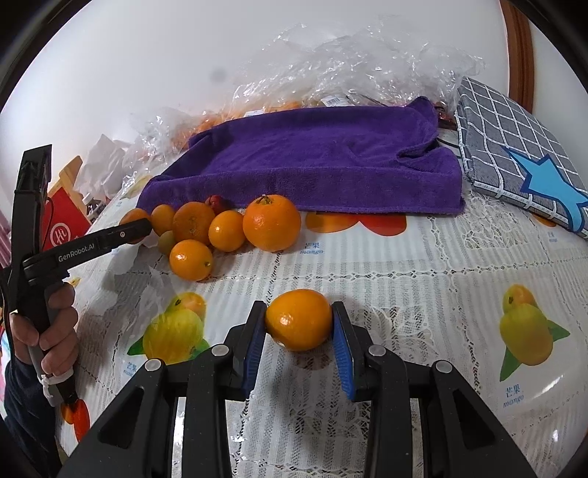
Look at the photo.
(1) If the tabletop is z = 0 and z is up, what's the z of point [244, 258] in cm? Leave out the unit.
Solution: 0.0
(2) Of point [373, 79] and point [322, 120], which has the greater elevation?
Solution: point [373, 79]
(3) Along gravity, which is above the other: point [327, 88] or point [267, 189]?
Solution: point [327, 88]
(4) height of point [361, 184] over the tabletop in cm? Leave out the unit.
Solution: 2.7
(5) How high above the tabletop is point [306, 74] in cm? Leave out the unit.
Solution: 9.3
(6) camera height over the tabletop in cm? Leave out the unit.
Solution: 12.3
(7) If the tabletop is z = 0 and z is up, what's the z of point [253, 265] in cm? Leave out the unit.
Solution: 0.0
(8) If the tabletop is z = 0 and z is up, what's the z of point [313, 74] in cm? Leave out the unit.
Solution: 9.1
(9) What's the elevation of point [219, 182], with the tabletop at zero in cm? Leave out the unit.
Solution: 3.2
